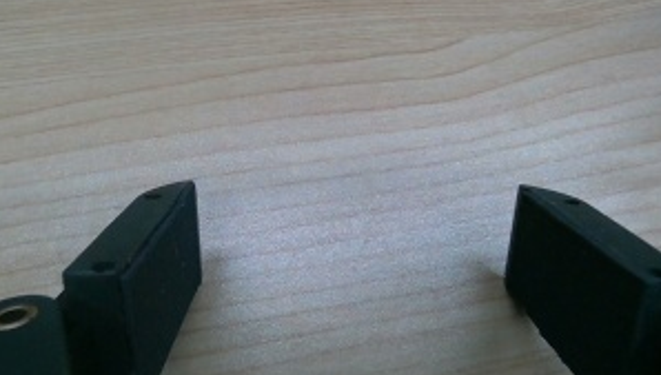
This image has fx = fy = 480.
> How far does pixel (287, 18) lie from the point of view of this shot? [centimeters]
14.8 centimeters
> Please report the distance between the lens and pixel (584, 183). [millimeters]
126 millimeters
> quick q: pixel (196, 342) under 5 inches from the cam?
Yes
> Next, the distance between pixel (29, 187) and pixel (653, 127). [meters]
0.166 meters
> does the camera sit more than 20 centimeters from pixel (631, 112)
No
